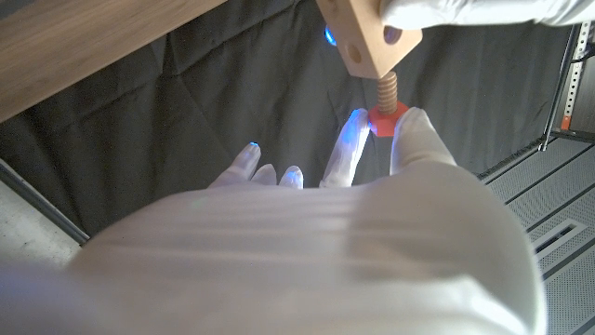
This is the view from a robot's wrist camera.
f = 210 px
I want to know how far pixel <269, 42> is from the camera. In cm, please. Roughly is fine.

about 43 cm

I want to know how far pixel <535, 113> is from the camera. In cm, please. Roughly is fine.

about 75 cm

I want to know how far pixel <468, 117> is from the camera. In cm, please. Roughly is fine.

about 67 cm

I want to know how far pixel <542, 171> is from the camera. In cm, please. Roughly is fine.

about 141 cm

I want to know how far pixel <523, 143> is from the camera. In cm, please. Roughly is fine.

about 80 cm

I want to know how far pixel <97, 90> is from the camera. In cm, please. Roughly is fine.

about 38 cm

